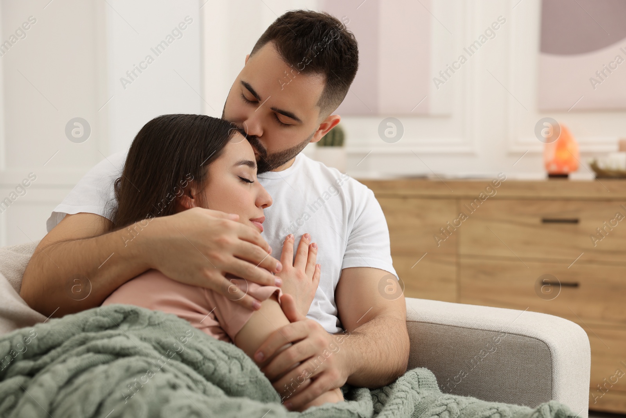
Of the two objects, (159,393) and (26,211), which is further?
(26,211)

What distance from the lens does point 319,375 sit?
895 millimetres

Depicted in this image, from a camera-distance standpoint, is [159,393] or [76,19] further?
[76,19]

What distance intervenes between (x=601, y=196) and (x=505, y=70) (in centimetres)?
92

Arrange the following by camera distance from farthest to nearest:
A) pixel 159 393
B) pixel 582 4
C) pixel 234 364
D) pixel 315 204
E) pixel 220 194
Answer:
1. pixel 582 4
2. pixel 315 204
3. pixel 220 194
4. pixel 234 364
5. pixel 159 393

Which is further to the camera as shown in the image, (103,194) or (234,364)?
(103,194)

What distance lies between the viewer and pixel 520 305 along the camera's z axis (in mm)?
2283

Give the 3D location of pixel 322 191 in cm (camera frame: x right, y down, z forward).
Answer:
(3, -5, 137)

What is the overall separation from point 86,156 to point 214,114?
0.74 m

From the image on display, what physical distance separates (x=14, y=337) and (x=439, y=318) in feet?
2.87

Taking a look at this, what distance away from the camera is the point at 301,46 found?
50.3 inches

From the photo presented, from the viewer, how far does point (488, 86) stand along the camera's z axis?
9.02 ft

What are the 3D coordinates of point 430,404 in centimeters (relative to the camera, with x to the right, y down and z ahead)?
(22, 37, 96)

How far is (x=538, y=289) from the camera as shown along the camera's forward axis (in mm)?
2232

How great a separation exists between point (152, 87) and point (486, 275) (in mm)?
1972

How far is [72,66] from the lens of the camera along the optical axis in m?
2.72

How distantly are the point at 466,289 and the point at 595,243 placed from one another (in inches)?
22.4

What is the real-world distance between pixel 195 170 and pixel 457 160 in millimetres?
2111

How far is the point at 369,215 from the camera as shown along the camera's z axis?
1375 millimetres

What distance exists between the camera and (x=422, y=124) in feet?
9.48

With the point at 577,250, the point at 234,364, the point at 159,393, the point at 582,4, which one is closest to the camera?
the point at 159,393

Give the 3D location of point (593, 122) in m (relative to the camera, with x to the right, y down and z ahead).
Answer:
(1.42, -0.44, 2.58)

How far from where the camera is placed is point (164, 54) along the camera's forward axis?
2.79 meters
